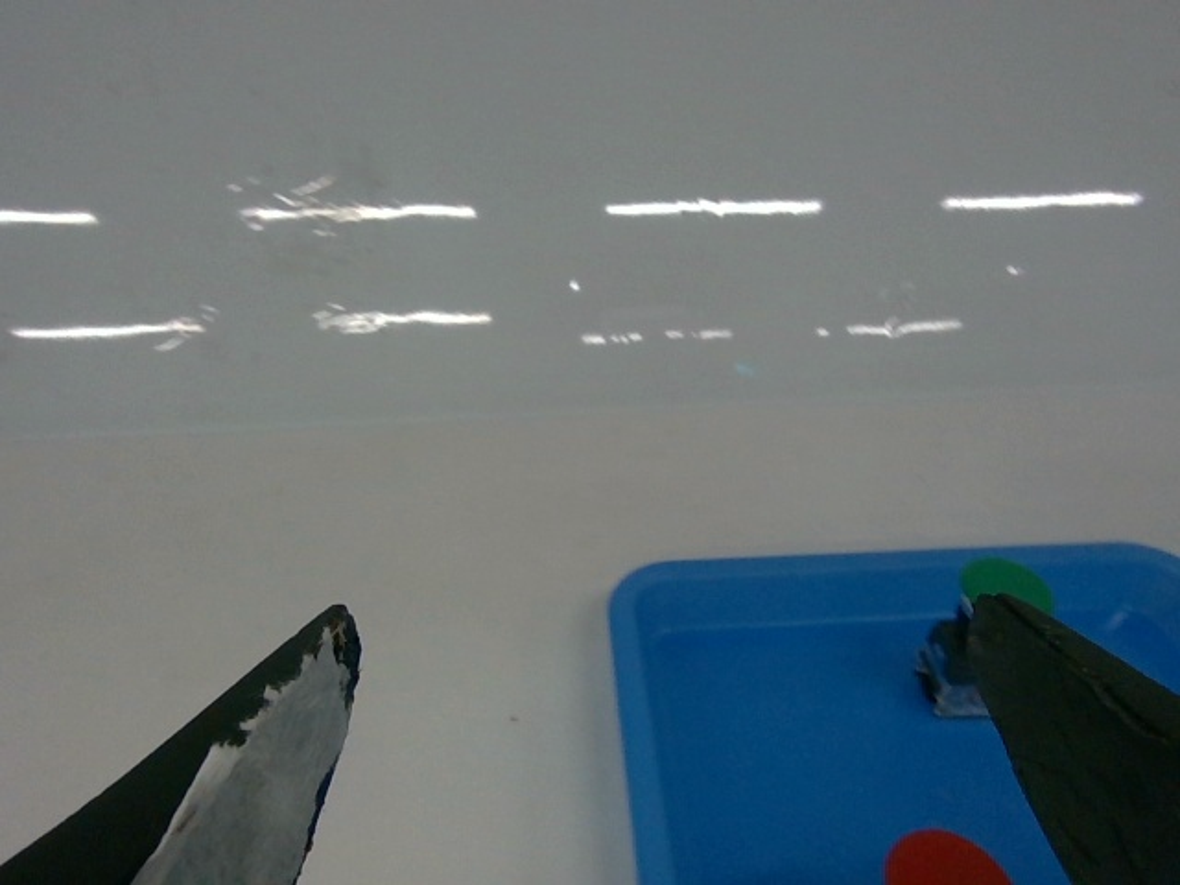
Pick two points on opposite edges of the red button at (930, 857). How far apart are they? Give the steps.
Actual size ~ 3.1 cm
Opposite edges: (887, 857), (989, 857)
Size in the image = 989 - 887 = 102 px
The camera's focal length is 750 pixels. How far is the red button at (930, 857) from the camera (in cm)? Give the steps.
Depth = focal length * actual size / size in the image = 750 * 3.1 / 102 = 22.8 cm
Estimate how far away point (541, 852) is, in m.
0.301
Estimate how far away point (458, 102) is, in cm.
52.8
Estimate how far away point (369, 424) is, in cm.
57.3
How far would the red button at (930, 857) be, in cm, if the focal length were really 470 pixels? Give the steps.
Depth = focal length * actual size / size in the image = 470 * 3.1 / 102 = 14.3 cm
